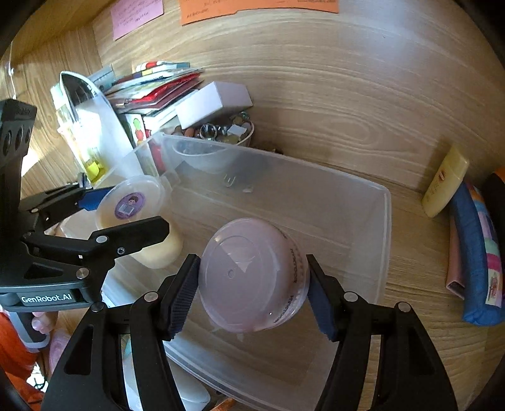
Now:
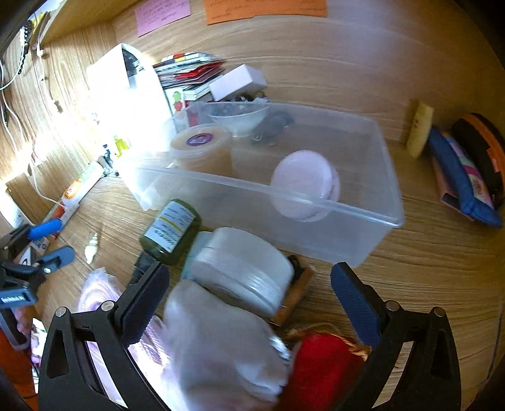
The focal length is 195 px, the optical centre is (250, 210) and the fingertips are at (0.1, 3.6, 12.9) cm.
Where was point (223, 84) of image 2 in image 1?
[191, 108]
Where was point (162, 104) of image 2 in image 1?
[118, 135]
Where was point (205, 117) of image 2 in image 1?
[169, 150]
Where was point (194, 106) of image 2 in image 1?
[155, 137]
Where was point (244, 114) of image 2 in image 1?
[209, 155]
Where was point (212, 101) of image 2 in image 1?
[178, 130]
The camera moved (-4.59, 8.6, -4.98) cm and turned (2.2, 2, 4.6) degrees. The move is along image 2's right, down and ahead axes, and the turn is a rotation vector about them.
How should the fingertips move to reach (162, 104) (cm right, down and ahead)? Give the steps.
Match in image 1: (118, 135)
Lens distortion: too large to triangulate
Depth by eye ~ 24.7 cm
Right of the camera ~ -13.6 cm
Down from the camera ~ -16.2 cm
From the fingertips = (right, down, depth) - fingertips = (-13.6, -16.2, 24.7) - (0.1, 3.6, 12.9) = (-13.7, -19.8, 11.8) cm
Would closing now pinch that exact spot? no
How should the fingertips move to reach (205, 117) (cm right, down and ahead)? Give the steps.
Match in image 1: (169, 150)
Lens distortion: large, but it mostly cancels out here
Corrected for the turn = (169, 150) rotated by (-2.2, -2, -4.6) degrees = (157, 164)
Parallax in x = 157 - 205 = -48 px
Pixels from centre = 157 - 250 = -93 px
Depth = (focal length * move right - pixels from centre * move ahead) / parallax = (195 * (-4.59) - (-93) * (-4.98)) / (-48) = (-895.05 - 463.14) / (-48) = -1358.19 / (-48) = 28.3 cm
Right of the camera ~ -7.3 cm
Down from the camera ~ -14.9 cm
From the fingertips = (right, down, depth) - fingertips = (-7.3, -14.9, 28.3) - (0.1, 3.6, 12.9) = (-7.4, -18.5, 15.4) cm
Would closing now pinch that exact spot? no
